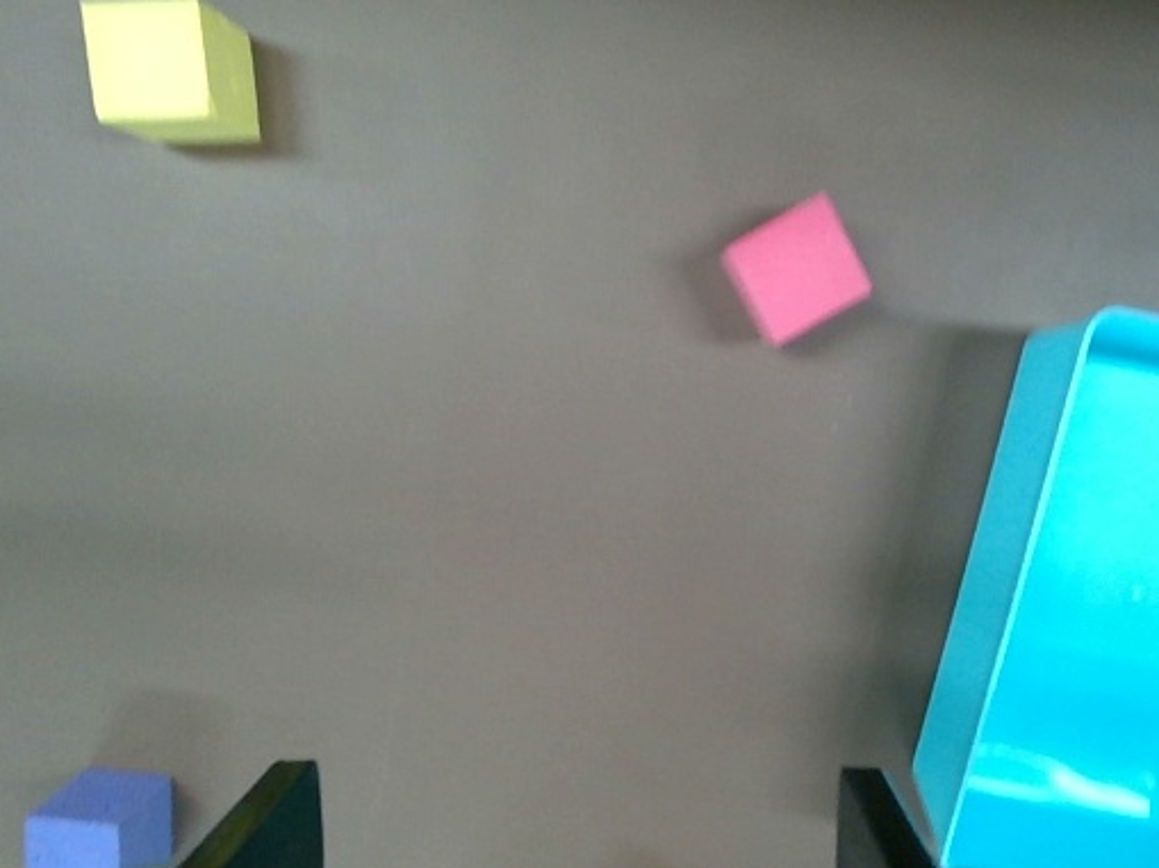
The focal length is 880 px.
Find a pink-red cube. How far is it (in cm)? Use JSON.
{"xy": [800, 274], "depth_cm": 47.6}
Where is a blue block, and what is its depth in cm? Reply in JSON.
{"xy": [105, 825], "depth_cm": 54.1}
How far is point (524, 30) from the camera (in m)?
0.518
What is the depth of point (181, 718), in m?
0.592
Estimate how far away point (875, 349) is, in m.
0.541
